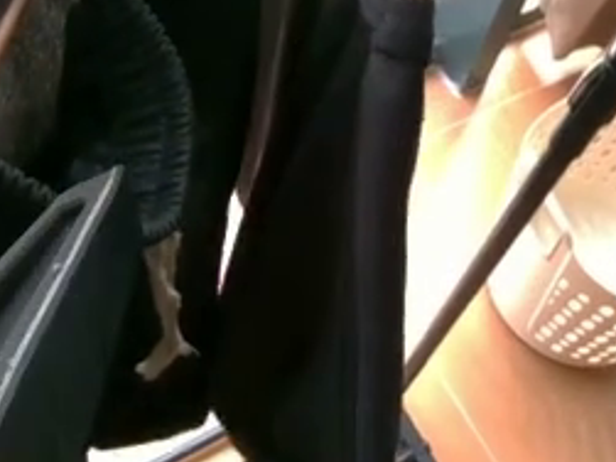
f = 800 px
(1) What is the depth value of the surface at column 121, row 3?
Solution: 243 mm
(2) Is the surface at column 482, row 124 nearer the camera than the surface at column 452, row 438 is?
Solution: No
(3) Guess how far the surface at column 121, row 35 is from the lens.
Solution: 247 mm
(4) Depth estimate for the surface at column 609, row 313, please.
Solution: 1006 mm
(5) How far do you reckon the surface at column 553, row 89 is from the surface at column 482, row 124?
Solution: 185 mm
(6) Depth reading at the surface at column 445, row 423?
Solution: 1198 mm
